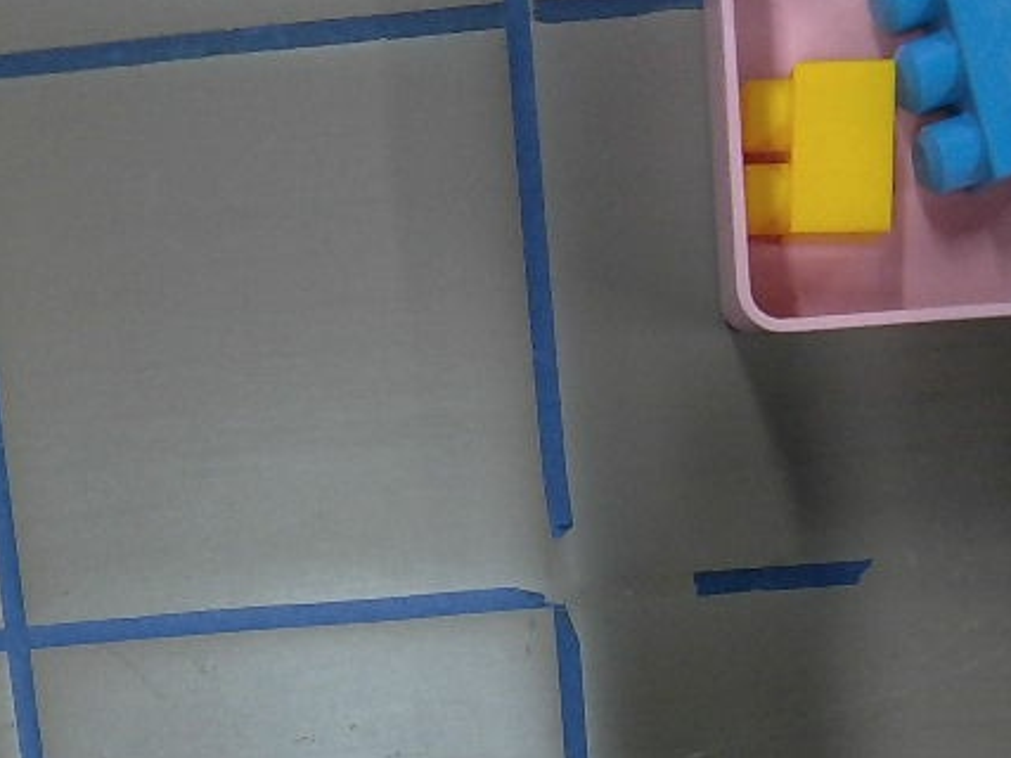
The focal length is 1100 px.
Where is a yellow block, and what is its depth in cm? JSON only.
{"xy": [825, 121], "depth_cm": 41.9}
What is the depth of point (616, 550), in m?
0.473
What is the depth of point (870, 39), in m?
0.442
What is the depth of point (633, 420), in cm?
46.7
